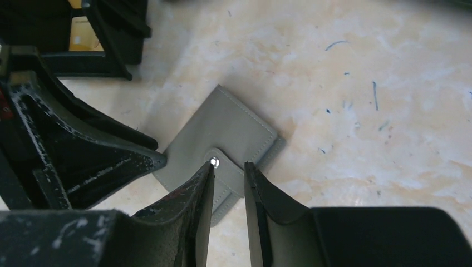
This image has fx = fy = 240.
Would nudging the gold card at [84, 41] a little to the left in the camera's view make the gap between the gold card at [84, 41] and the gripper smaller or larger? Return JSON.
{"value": "larger"}
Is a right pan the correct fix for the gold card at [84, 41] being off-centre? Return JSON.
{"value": "no"}
